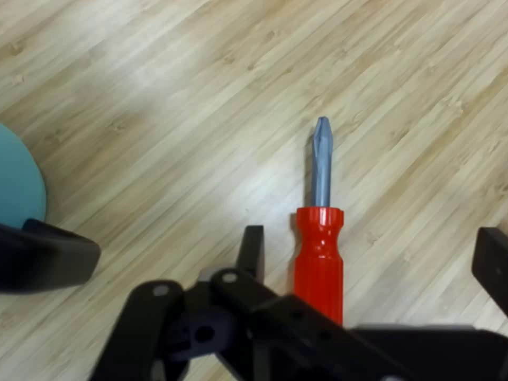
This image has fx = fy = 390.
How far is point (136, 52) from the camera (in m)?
0.206
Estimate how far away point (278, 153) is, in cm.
21.3
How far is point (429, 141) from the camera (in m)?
0.233
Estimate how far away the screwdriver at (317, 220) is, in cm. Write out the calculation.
Real size ≈ 2.4 cm
Opposite edges: (296, 220), (343, 220)
Apparent size = 343 − 296 = 47 px
Distance = focal length × real size ÷ apparent size = 390 × 2.4 ÷ 47 = 19.9 cm
